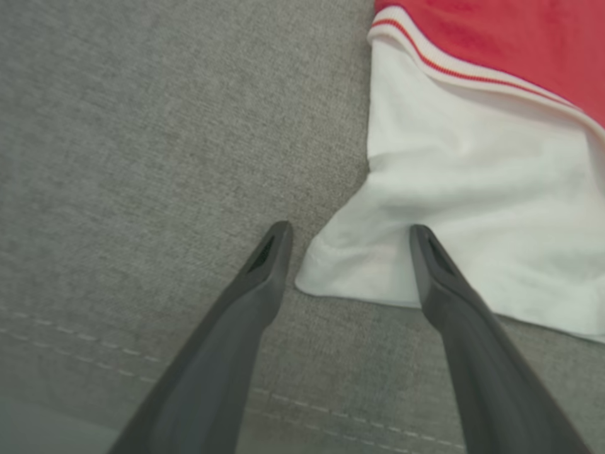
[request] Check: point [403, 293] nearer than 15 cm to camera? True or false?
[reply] True.
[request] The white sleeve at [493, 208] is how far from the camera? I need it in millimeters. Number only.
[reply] 97
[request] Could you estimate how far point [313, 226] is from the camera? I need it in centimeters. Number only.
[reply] 9.7
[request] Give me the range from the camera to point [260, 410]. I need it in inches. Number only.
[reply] 3.6
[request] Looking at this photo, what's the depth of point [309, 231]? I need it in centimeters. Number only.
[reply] 9.6
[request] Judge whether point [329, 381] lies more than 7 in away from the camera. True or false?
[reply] False.
